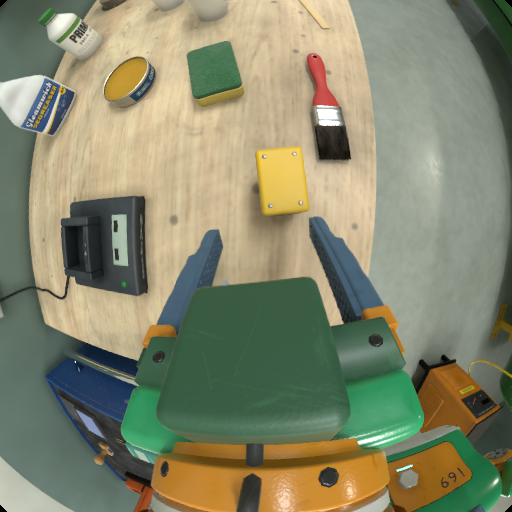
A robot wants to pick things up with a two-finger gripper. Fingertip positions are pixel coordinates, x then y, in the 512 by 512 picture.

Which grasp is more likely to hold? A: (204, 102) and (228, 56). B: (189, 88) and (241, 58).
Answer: B

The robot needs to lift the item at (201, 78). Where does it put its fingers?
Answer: [[187, 85], [246, 68]]

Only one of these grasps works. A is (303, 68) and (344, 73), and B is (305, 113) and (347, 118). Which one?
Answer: B

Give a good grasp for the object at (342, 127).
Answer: [[302, 101], [343, 102]]

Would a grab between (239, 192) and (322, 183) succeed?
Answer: Yes

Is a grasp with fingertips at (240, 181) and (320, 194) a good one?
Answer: Yes

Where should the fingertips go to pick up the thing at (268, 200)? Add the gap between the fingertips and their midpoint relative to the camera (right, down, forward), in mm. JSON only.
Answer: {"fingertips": [[248, 189], [312, 182]], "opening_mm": 64, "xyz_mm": [24, -70, 204]}

